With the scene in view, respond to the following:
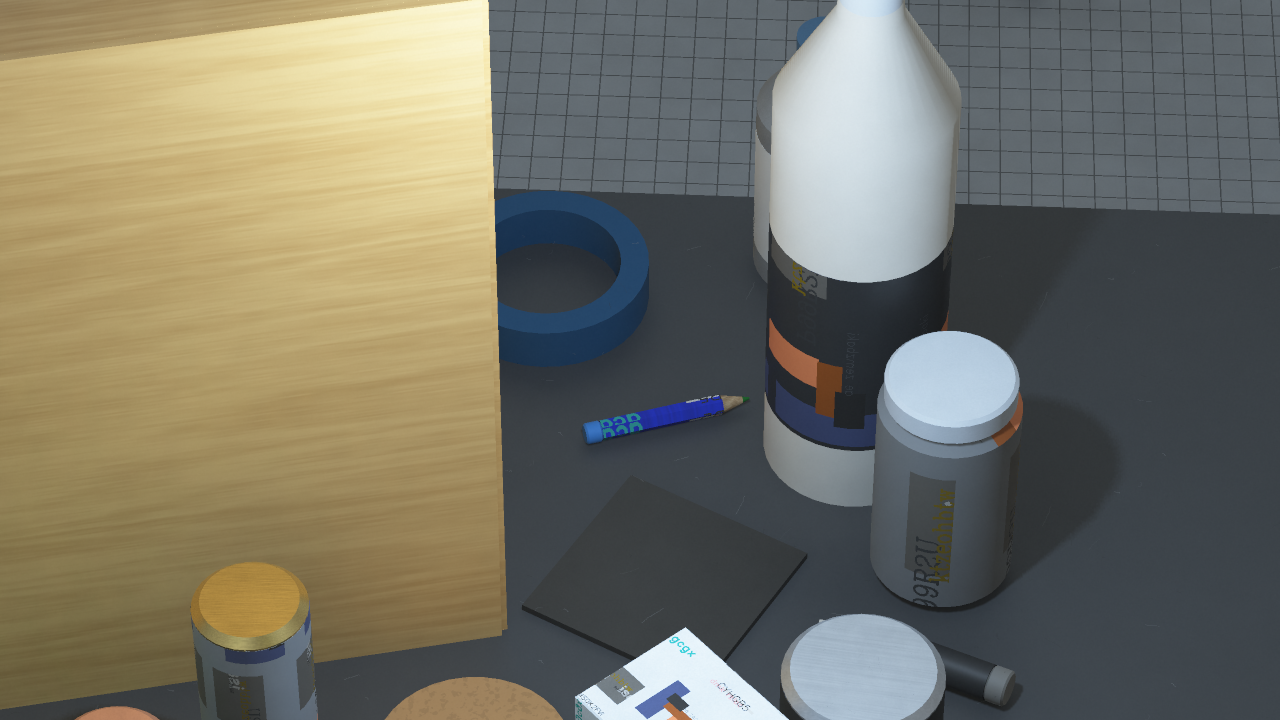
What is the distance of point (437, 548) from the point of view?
224.2cm

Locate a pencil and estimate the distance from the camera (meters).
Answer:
(659,417), 2.383 meters

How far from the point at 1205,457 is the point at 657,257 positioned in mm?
308

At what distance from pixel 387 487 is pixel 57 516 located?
0.500ft

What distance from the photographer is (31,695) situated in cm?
225.9

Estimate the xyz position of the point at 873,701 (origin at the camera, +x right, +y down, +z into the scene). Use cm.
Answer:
(10.4, 15.2, 212.1)

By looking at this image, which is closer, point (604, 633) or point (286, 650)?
point (286, 650)

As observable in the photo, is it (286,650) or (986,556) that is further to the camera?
(986,556)

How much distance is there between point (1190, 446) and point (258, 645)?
524 mm

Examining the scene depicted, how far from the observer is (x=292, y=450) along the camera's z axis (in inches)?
85.66

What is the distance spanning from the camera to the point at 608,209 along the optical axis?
2467 mm

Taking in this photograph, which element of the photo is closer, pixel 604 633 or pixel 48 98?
pixel 48 98

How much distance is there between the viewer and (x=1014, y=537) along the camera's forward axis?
2.34 meters

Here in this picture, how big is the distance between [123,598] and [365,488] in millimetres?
127

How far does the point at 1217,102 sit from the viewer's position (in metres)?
3.93

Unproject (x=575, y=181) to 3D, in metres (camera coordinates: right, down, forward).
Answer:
(-0.052, -0.144, 3.860)

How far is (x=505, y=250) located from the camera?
2.48 metres

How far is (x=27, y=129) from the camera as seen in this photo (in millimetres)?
2008
